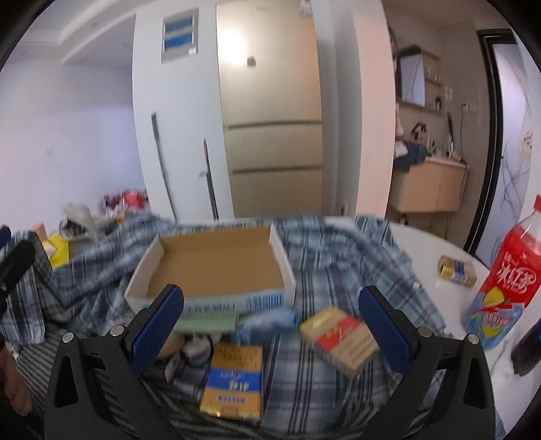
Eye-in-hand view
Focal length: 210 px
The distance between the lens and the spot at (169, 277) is 13.0 inches.
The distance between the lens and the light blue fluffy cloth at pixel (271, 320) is 8.8 inches.
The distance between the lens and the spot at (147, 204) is 111.5 inches.
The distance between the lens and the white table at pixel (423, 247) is 14.5 inches.
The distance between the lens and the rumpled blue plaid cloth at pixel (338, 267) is 13.2 inches.
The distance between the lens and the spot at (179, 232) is 18.4 inches.
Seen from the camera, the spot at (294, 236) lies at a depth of 17.2 inches.
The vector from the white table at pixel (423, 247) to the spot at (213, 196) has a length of 49.2 inches.
